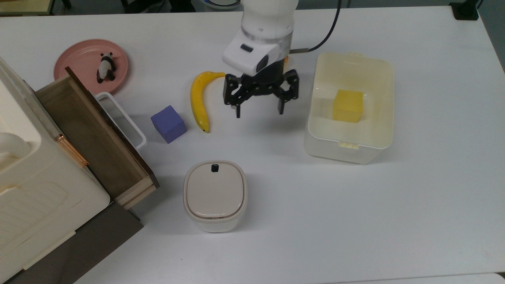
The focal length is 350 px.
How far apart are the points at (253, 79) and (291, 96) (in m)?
0.114
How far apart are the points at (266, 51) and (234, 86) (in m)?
0.133
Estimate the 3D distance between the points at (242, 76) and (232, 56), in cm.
11.4
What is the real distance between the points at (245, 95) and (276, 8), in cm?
20.0
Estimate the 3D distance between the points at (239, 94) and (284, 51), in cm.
15.4
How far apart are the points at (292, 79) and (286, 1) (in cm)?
18.6
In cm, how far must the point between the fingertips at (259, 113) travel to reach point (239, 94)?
6.8
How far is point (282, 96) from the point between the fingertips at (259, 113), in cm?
7.0
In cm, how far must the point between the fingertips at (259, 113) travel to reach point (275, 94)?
7.4
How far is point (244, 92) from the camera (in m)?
0.694
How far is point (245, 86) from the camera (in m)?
0.667
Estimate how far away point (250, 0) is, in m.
0.517
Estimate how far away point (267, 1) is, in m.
0.505
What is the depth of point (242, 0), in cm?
56.5
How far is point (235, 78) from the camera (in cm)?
66.1
